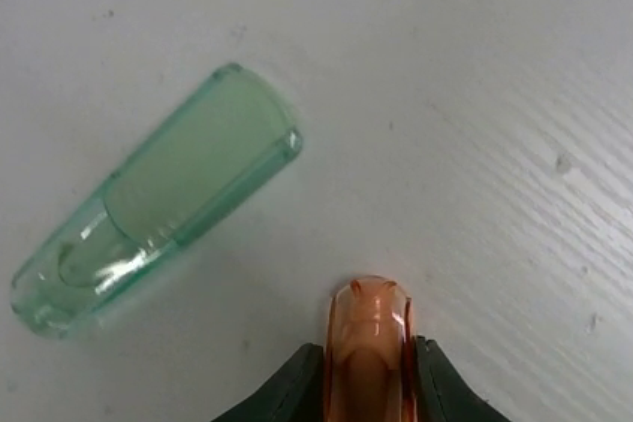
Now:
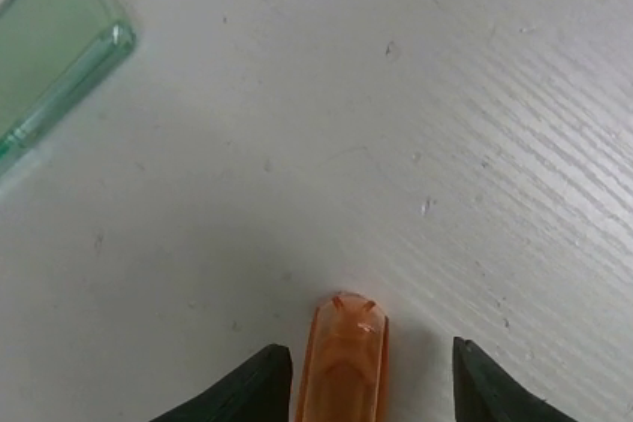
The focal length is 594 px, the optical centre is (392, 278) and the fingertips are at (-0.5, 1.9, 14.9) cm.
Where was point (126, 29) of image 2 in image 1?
[299, 136]
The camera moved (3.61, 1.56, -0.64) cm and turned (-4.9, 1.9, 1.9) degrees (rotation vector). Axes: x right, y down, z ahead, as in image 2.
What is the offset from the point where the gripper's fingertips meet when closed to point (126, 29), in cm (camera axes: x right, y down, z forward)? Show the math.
In image 1: (299, 136)
Lens distortion: small
Corrected for the turn = (299, 136) rotated by (4.9, -1.9, -1.9) degrees = (270, 84)
Parallax in x = 270 − 126 = 144 px
Pixels from centre = 270 − 392 = -122 px
Depth = (focal length × move right − pixels from centre × move ahead) ÷ parallax = (594 × 3.61 − (-122) × (-0.64)) ÷ 144 = (2144.34 − 78.08) ÷ 144 = 2066.26 ÷ 144 = 14.3 cm
Right of the camera = (x − centre x) × depth ÷ focal length = (126 − 392) × 14.3 ÷ 594 = -6.4 cm
Down from the camera = (y − centre y) × depth ÷ focal length = (29 − 278) × 14.3 ÷ 594 = -6.0 cm
Offset = (right, down, depth) − fingertips = (-6.4, -6.0, 14.3) − (-0.5, 1.9, 14.9) = (-5.9, -7.9, -0.6) cm
If I closed now, would that point be between the fingertips? no
